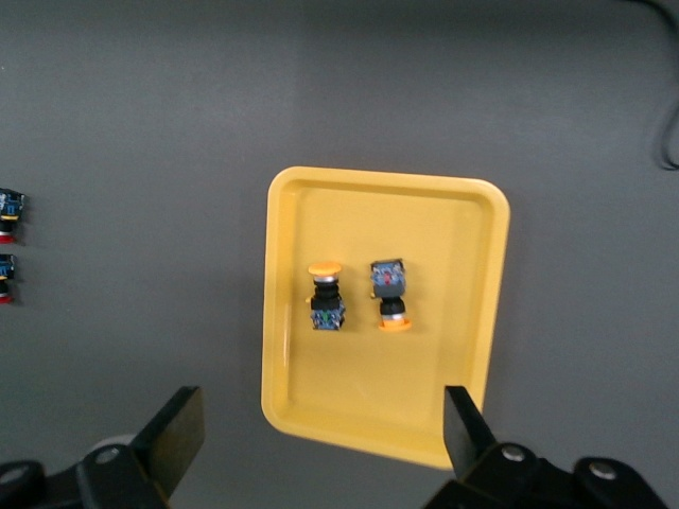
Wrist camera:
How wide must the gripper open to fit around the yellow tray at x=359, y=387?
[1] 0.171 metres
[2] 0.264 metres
2
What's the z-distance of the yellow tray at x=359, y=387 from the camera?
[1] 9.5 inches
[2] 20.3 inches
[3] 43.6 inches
2
